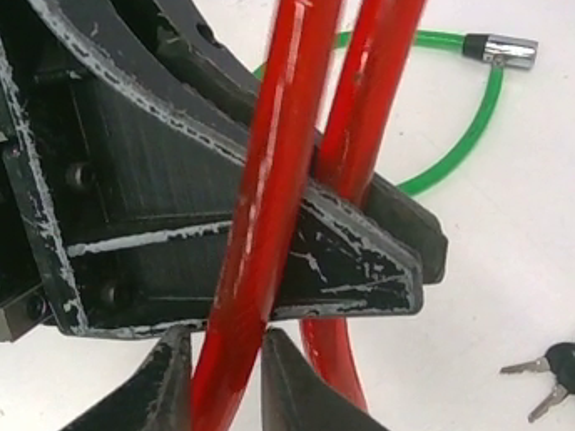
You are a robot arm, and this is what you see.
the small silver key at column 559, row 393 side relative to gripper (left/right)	Right.
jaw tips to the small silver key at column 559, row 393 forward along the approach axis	11.9 centimetres.
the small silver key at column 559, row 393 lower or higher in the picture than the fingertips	Lower.
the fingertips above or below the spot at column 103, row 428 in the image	Above.
